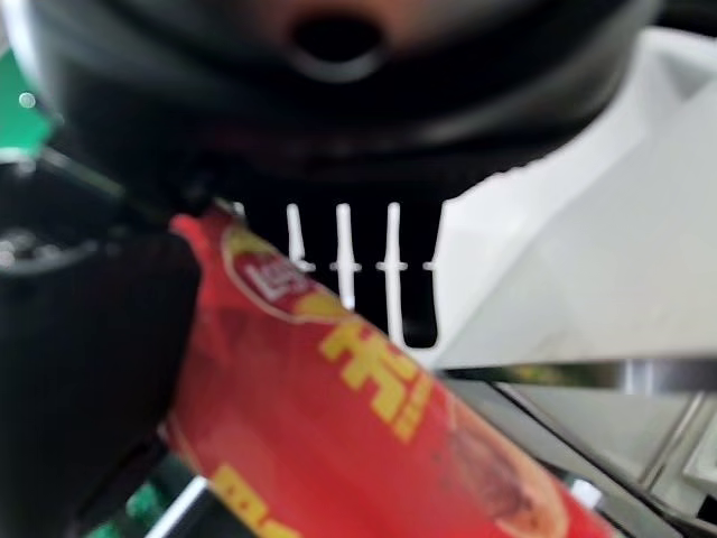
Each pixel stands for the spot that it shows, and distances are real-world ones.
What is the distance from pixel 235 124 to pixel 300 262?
67mm

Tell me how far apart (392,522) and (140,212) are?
0.274ft

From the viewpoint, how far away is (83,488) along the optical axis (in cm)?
6.3

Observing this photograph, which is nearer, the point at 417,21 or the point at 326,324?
the point at 417,21

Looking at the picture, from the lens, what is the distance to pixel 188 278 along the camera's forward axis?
7.0 centimetres

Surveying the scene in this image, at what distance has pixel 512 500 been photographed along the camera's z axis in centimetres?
8.3

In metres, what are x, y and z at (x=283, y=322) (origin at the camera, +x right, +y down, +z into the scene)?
(-0.018, 0.010, 0.082)

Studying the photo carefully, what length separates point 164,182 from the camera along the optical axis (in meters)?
0.063

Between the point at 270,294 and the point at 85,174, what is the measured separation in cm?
4.2

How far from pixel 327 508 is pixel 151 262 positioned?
2.53 inches

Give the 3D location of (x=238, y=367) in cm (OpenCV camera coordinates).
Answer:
(-2.8, 2.0, 7.8)

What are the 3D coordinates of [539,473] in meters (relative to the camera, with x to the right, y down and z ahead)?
(0.048, 0.051, 0.089)

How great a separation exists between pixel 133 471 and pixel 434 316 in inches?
3.64

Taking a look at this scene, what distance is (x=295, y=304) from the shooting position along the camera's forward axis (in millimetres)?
85

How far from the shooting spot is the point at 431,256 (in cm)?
11.5

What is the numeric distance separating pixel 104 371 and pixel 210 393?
0.022m

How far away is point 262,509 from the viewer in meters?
0.078

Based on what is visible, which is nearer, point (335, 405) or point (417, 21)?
point (417, 21)

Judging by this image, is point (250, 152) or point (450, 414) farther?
point (450, 414)

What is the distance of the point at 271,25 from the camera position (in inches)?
1.89

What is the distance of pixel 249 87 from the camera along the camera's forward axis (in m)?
0.051
